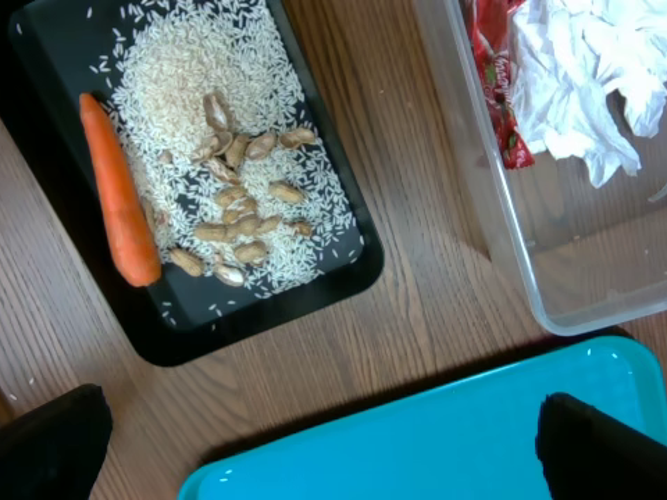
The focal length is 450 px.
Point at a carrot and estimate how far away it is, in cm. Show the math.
Position in the image: (131, 240)
Opposite edges: (81, 94), (145, 285)
Size in the image = sqrt((145 - 81)^2 + (285 - 94)^2) = 201 px
Actual size: about 13.5 cm
Depth = focal length * actual size / size in the image = 450 * 13.5 / 201 = 30.2 cm
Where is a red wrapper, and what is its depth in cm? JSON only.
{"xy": [482, 22], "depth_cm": 27.2}
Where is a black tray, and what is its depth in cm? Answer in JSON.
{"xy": [35, 102], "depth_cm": 30.1}
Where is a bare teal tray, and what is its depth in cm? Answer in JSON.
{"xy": [439, 445], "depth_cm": 38.4}
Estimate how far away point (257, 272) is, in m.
0.34
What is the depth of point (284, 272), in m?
0.34
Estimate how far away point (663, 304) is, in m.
0.25
